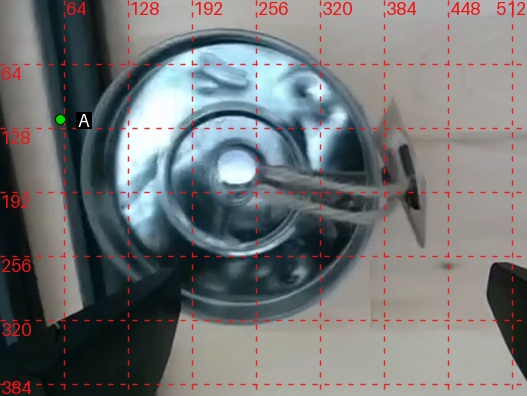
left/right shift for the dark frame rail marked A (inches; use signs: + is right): -4.2
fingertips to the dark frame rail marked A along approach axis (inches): 3.4
